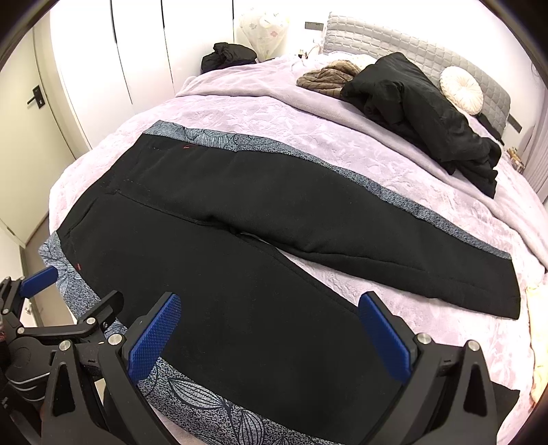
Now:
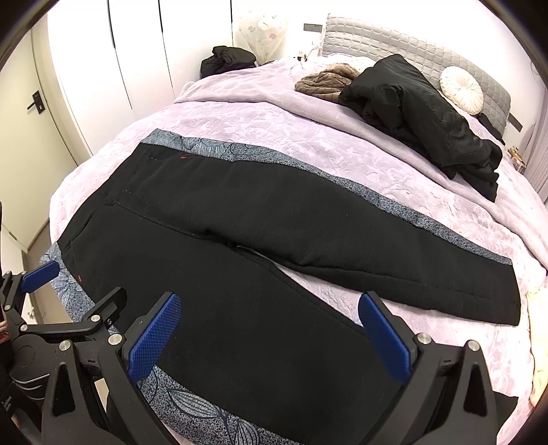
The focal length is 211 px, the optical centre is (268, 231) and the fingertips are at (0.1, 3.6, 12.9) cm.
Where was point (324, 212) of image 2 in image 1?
[327, 200]
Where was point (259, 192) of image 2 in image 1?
[262, 180]
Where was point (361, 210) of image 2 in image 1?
[363, 200]
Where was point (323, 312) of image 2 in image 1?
[327, 299]
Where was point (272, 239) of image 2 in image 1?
[276, 226]
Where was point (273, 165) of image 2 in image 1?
[276, 155]
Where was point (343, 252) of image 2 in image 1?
[346, 240]
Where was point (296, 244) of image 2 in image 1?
[300, 232]
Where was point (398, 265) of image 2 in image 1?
[401, 253]
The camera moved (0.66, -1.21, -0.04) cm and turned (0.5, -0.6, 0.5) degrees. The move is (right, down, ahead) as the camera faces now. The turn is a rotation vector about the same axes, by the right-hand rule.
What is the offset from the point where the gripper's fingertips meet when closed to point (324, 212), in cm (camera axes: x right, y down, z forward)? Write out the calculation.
Match in image 1: (327, 200)
Lens distortion: small
Without the rotation = (327, 200) rotated by (-0.5, 0.6, -0.5) degrees = (329, 201)
Disparity in y = 201 - 212 = -11 px
Pixels from centre = 201 - 231 = -30 px
Depth = (focal length · move down - pixels from centre · move ahead) / disparity = (211 · (-1.21) - (-30) · (-0.04)) / (-11) = (-255.31 - 1.2) / (-11) = -256.51 / (-11) = 23.3 cm
Right of the camera ≈ 6.3 cm
Down from the camera ≈ -2.2 cm
From the fingertips = (right, down, depth) - fingertips = (6.3, -2.2, 23.3) - (0.1, 3.6, 12.9) = (6.2, -5.8, 10.4) cm
If I closed now, would that point be between the fingertips? no
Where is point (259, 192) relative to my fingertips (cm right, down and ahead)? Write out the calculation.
Match in image 1: (262, 180)
Lens distortion: small
Without the rotation = (262, 180) rotated by (-0.5, 0.6, -0.5) degrees = (264, 182)
Disparity in y = 182 - 192 = -10 px
Pixels from centre = 182 - 231 = -49 px
Depth = (focal length · move down - pixels from centre · move ahead) / disparity = (211 · (-1.21) - (-49) · (-0.04)) / (-10) = (-255.31 - 1.96) / (-10) = -257.27 / (-10) = 25.7 cm
Right of the camera ≈ -1.2 cm
Down from the camera ≈ -4.9 cm
From the fingertips = (right, down, depth) - fingertips = (-1.2, -4.9, 25.7) - (0.1, 3.6, 12.9) = (-1.3, -8.5, 12.8) cm
If I closed now, would that point be between the fingertips? no
